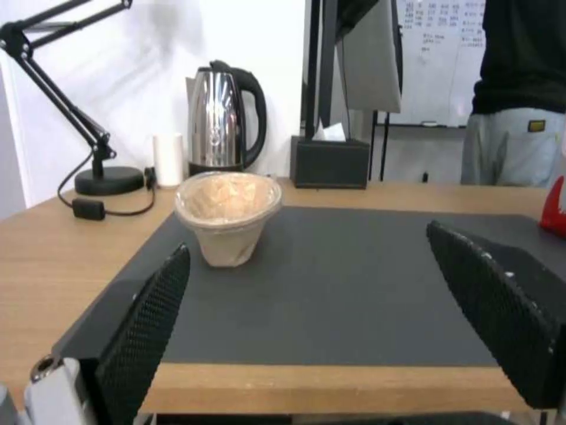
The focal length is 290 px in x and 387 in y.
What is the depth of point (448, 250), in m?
0.10
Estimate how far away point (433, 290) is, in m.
0.34
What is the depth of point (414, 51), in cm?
248.7
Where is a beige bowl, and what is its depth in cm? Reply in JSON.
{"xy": [227, 207], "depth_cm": 47.2}
